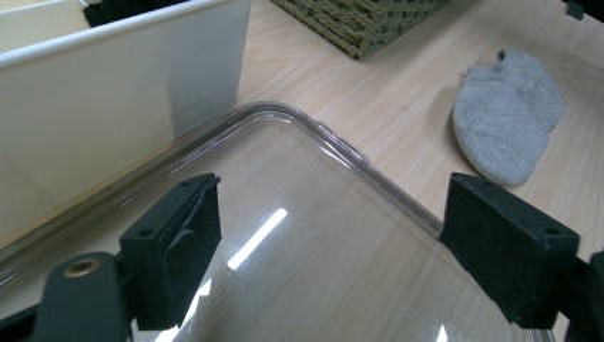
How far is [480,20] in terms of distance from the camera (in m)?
0.330

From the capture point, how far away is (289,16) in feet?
0.840

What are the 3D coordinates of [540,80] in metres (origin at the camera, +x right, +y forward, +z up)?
(0.199, 0.256, 0.076)

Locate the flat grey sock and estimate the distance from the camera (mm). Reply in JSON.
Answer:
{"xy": [506, 117], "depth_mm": 230}

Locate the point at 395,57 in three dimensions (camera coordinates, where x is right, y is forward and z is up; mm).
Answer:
(77, 257, 95)

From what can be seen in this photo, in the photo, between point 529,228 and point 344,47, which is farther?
point 344,47

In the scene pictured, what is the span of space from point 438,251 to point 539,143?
0.444 feet

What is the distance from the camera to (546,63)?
1.019ft

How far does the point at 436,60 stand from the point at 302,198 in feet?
0.630

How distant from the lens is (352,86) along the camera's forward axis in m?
0.225

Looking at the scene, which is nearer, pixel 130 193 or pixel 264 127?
pixel 130 193

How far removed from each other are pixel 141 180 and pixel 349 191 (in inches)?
4.18

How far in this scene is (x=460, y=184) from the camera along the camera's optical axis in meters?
0.088

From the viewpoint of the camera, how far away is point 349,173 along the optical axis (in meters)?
0.179

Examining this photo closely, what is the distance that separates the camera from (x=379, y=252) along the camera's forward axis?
0.156m

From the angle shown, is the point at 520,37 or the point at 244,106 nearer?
the point at 244,106

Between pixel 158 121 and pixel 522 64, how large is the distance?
0.935 ft

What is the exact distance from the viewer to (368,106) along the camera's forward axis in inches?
8.53
